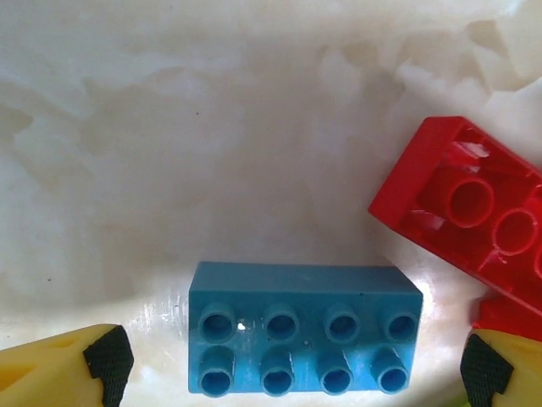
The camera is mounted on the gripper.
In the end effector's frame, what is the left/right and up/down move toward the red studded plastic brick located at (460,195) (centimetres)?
Shift 4.4 centimetres to the right and 3.3 centimetres up.
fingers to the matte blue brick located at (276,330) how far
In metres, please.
0.006 metres, roughly.
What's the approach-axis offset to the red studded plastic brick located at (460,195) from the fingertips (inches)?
Approximately 0.8 inches.
